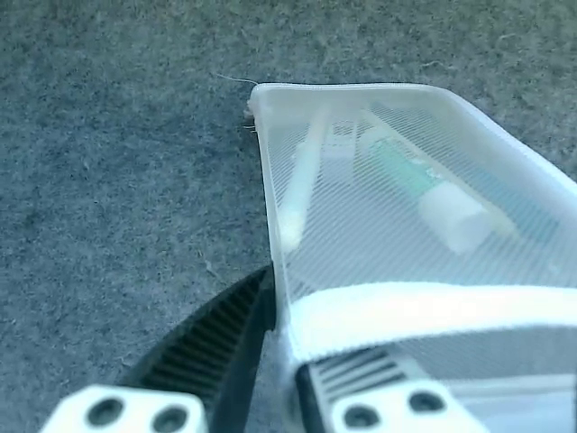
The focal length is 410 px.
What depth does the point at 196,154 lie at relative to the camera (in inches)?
11.04

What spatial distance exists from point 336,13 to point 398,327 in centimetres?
25.4

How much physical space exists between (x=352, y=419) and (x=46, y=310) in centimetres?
26.6

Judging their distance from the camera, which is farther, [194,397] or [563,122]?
[563,122]

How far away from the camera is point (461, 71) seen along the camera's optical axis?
0.907 ft

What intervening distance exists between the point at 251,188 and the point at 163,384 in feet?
0.650

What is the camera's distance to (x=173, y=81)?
288 millimetres

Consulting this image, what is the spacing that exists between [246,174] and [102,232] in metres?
0.105

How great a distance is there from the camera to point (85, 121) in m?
0.289

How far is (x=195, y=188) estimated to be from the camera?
27.8 cm

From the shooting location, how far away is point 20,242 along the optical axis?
28.0 centimetres

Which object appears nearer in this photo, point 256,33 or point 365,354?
point 365,354

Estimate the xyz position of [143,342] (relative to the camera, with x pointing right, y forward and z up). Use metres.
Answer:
(-0.094, 0.267, -0.082)

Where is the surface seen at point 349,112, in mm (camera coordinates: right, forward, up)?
(39, 261, 67)

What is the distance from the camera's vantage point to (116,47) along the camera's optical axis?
0.965 ft

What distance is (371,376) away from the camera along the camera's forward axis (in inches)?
3.41

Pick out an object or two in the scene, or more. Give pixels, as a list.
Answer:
- white cap (424, 193)
- thin white stick (303, 177)
